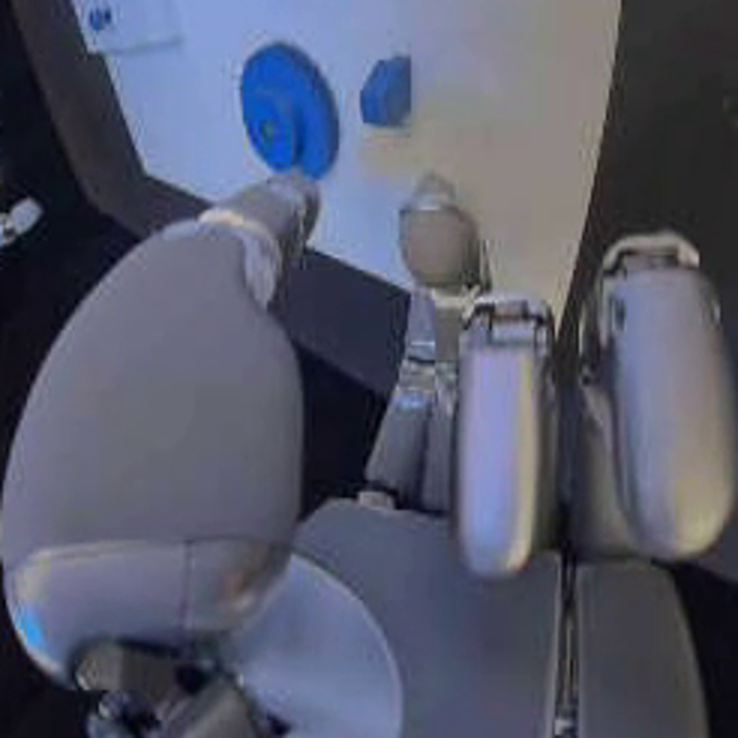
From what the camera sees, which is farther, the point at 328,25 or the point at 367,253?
the point at 367,253

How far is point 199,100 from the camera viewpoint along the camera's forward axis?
0.232 meters

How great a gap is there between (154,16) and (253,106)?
0.335ft

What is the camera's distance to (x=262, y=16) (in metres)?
0.163

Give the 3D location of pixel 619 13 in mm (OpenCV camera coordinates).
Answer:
(83, -85, 94)

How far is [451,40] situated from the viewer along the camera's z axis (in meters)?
0.130

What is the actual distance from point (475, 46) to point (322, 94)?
77 mm

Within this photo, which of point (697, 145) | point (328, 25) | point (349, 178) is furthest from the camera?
point (349, 178)

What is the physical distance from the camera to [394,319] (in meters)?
0.276

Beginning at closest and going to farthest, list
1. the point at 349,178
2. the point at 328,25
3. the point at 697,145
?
the point at 697,145, the point at 328,25, the point at 349,178

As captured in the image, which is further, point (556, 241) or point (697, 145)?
point (556, 241)

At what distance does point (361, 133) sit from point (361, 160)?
1.4 cm

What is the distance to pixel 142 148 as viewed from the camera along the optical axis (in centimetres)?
32.8

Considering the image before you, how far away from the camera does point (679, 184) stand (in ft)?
0.403

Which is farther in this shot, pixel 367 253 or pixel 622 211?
pixel 367 253

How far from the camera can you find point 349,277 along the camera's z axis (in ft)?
0.904

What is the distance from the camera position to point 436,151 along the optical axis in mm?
170

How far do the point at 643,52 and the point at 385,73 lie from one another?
0.096 m

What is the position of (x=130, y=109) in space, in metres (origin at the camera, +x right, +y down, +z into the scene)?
(-0.218, -0.182, 0.298)

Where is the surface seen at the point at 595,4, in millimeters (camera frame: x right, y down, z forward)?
(74, -88, 95)

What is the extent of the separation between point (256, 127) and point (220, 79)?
54 mm

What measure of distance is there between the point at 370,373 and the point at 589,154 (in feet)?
0.780

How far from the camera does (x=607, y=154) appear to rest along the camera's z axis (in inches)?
5.18
